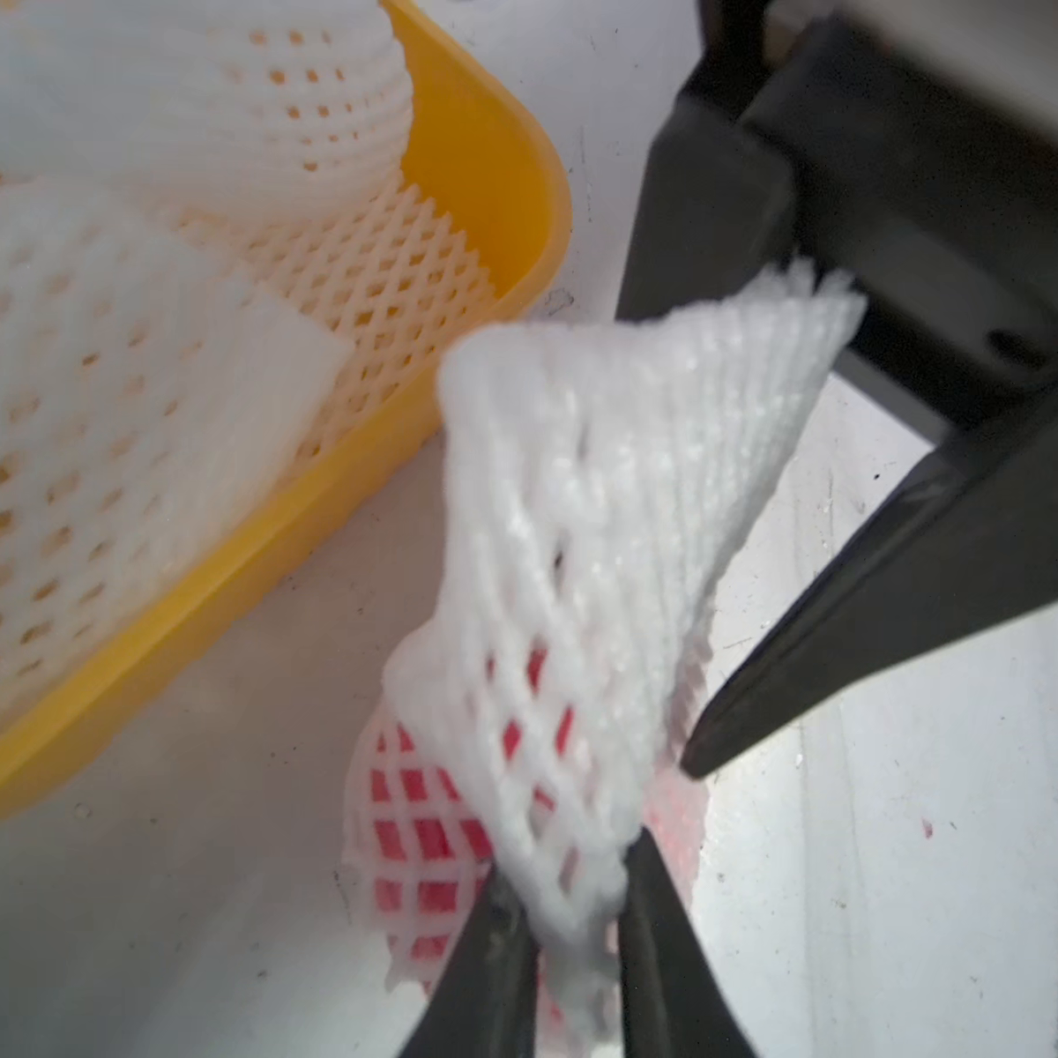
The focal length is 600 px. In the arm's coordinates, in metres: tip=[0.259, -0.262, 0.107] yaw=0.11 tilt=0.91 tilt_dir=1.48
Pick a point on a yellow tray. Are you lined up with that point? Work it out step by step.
Yellow tray: at (487, 170)
Going straight down, the gripper lands at: (510, 832)
Error right in the picture ≈ -0.024 m
Error up in the picture ≈ 0.182 m
Picture right, in the arm's axes = (cos(yaw), sin(yaw)) = (cos(0.11), sin(0.11)) = (0.994, 0.110)
Picture up, in the arm's axes = (-sin(yaw), cos(yaw)) = (-0.110, 0.994)
Move = error right × picture right + error up × picture up = -0.024 × (0.994, 0.110) + 0.182 × (-0.110, 0.994) = (-0.044, 0.178) m
Goal = tip + move = (0.259, -0.262) + (-0.044, 0.178) = (0.215, -0.084) m
Distance to move = √((-0.044)² + 0.178²) = 0.183 m
Lined up (within 0.02 m)? 0.183 ≥ 0.02, so no
